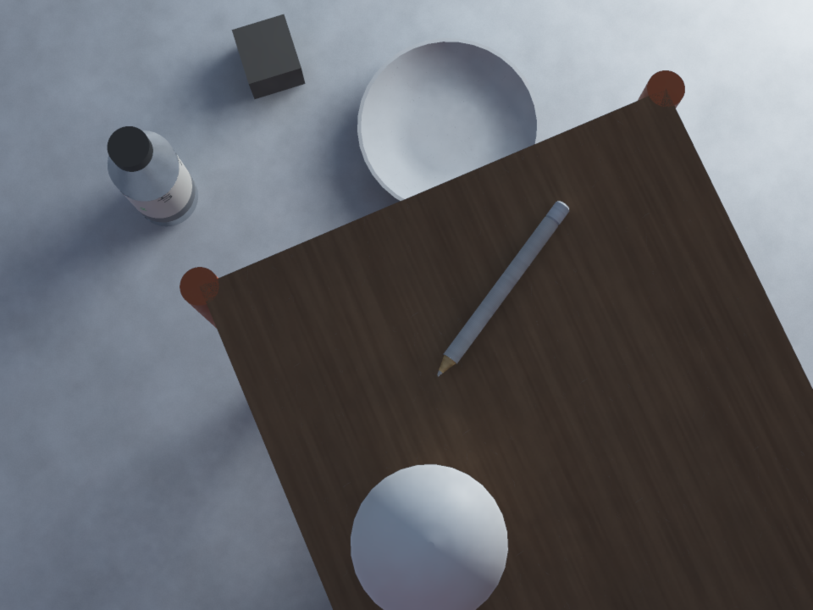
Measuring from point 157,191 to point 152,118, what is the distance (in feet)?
0.446

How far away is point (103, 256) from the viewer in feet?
3.283

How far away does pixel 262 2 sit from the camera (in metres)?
1.035

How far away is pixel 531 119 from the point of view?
99.3cm

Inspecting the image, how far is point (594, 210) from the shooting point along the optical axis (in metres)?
0.578

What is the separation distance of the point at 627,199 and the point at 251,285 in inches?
7.16

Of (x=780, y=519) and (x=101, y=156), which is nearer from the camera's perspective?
(x=780, y=519)

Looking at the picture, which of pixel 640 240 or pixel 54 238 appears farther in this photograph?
pixel 54 238

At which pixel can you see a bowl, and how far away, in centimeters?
[443, 114], 101.5 centimeters

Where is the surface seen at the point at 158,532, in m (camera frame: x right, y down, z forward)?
(-0.195, 0.179, 0.965)

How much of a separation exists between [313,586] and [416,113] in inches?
15.41

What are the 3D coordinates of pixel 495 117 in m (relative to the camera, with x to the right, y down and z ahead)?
(0.074, -0.155, 1.013)

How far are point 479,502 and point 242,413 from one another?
50.2cm

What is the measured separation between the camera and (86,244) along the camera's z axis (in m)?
1.002

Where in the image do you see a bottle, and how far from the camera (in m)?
[151,175], 0.892 m

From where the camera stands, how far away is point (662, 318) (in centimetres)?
57.0

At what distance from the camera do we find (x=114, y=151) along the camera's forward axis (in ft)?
2.845

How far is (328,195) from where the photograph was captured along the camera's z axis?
39.70 inches

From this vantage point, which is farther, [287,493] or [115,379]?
[115,379]
